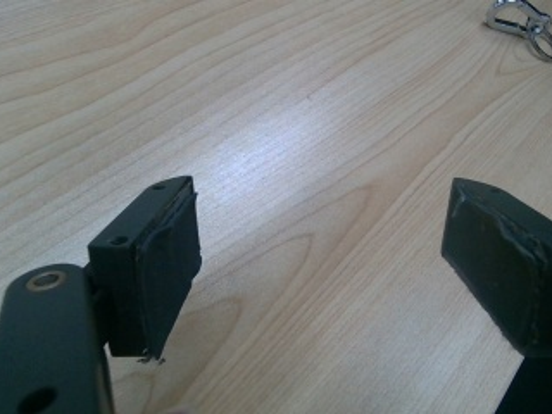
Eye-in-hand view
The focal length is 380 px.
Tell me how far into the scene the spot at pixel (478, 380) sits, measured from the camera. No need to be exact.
around 0.15m
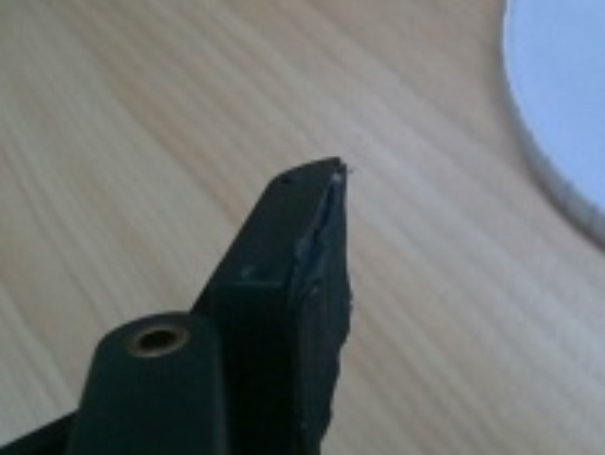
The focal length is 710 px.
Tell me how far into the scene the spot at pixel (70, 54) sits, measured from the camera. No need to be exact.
around 0.29m
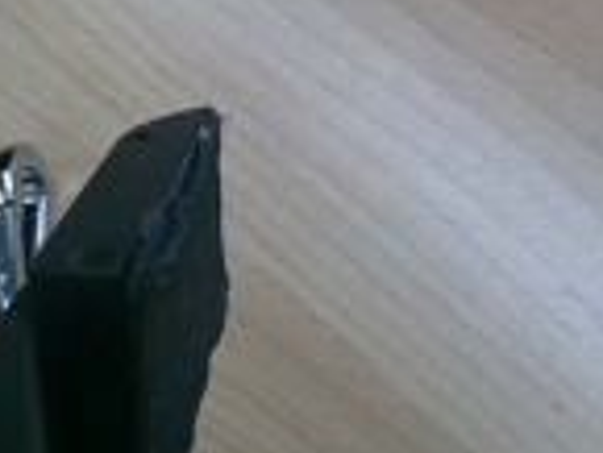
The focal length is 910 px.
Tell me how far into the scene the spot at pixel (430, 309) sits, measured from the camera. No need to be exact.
around 0.20m
